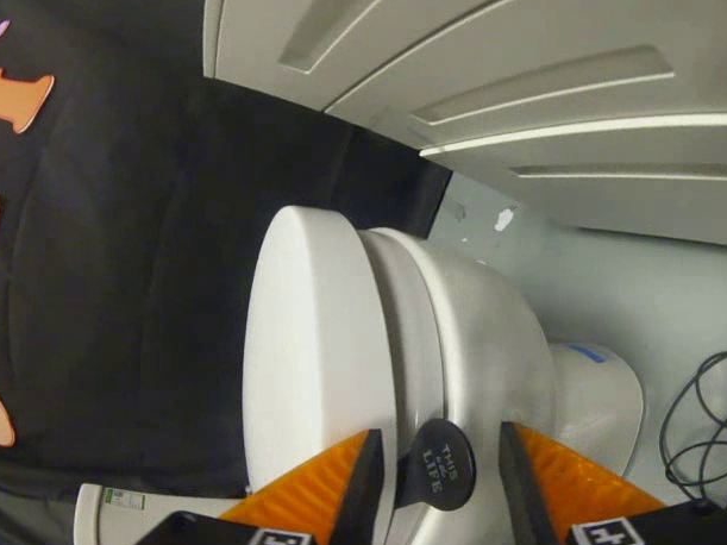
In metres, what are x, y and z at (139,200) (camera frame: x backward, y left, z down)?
(-0.713, 0.480, -0.172)

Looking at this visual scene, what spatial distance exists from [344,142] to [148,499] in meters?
0.90

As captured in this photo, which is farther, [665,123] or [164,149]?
[164,149]

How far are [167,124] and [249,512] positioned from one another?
83.7 centimetres

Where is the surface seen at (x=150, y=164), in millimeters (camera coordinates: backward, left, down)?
(-702, 457, -254)

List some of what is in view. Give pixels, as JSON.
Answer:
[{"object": "pale grey panelled door", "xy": [568, 66]}]

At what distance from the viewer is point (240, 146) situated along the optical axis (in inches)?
30.54

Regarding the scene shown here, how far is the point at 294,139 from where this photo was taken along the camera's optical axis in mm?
826

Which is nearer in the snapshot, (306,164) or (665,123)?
(665,123)

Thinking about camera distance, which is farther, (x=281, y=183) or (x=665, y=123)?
(x=281, y=183)

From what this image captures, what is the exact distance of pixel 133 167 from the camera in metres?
0.69

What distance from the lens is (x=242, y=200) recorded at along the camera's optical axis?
0.82m

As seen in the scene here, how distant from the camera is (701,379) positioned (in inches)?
10.92

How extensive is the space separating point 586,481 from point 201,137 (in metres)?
0.86

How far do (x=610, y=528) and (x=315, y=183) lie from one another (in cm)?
89.9

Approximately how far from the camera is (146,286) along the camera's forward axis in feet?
2.52

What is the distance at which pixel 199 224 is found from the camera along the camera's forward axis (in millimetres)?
790

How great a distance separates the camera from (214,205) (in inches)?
31.18
